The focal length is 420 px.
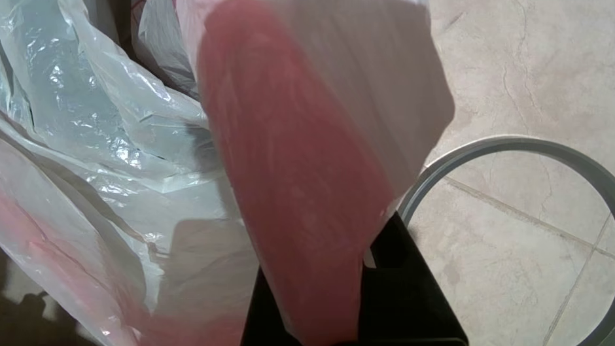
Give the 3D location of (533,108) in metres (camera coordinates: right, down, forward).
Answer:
(0.226, -0.065, 0.428)

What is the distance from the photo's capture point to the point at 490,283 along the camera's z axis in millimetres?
445

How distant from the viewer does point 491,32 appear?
0.421 meters

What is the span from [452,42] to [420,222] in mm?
185

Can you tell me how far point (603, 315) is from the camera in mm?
446

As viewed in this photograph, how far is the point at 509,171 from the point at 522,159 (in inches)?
0.67

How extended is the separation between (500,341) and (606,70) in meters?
0.295

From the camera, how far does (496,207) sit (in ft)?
1.437

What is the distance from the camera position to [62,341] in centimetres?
45.5

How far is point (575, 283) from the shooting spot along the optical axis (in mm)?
444

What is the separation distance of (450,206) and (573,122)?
5.82 inches

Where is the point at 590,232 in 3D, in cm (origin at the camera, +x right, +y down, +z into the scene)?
(28.6, 6.0, 43.8)

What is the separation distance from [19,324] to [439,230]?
1.532 feet

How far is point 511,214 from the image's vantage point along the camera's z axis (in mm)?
438

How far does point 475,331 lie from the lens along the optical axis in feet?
1.481

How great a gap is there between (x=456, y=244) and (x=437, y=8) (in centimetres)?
24.1

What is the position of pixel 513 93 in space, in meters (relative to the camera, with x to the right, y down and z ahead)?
(0.206, -0.080, 0.426)

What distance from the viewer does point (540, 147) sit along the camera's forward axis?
0.431 m
